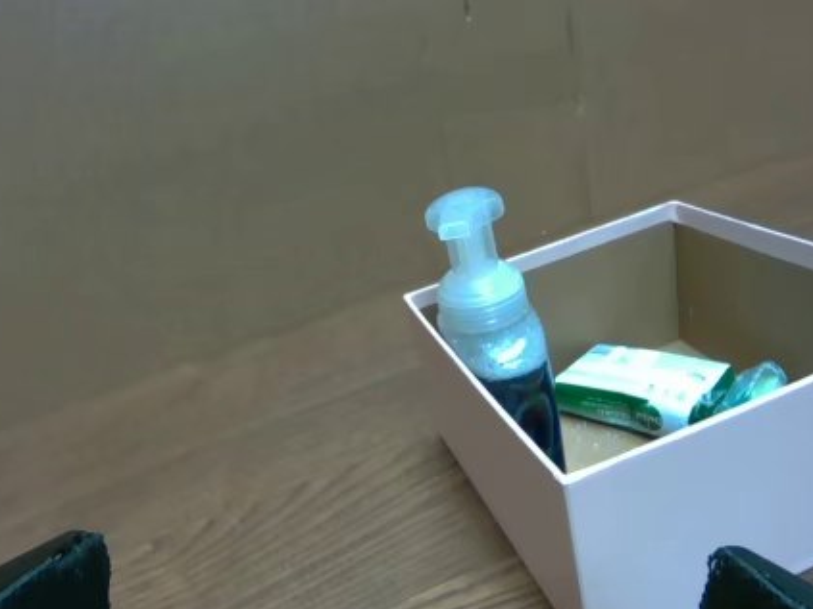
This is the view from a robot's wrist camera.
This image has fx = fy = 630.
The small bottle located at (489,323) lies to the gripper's right.
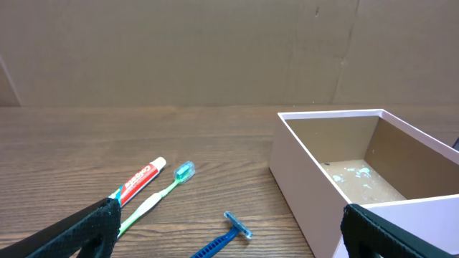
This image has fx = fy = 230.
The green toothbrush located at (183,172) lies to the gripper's left.
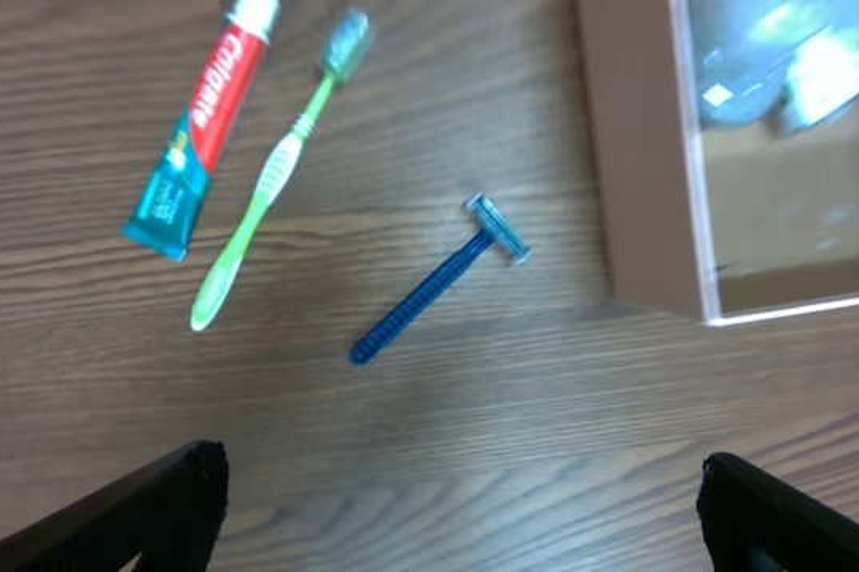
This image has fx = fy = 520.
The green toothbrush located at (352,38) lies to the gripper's left.
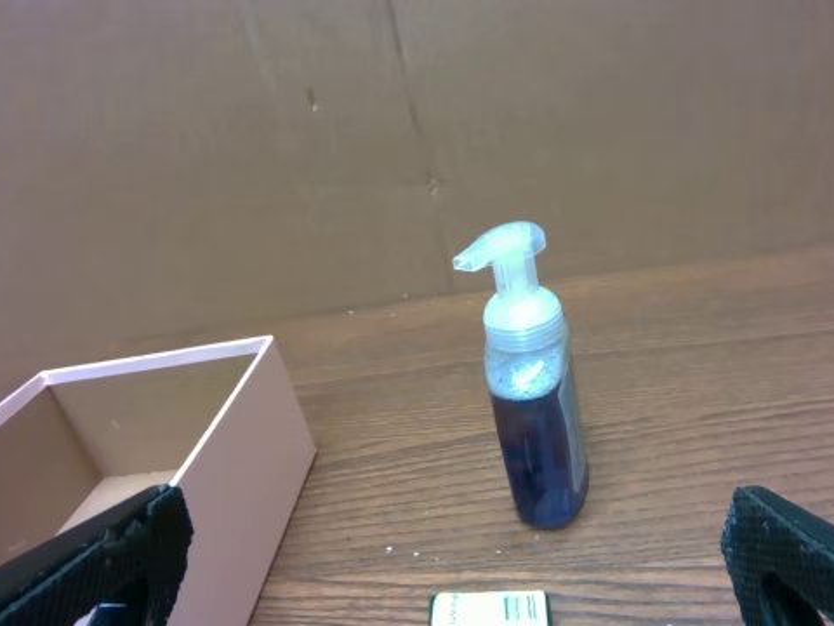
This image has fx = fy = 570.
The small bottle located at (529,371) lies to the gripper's right.
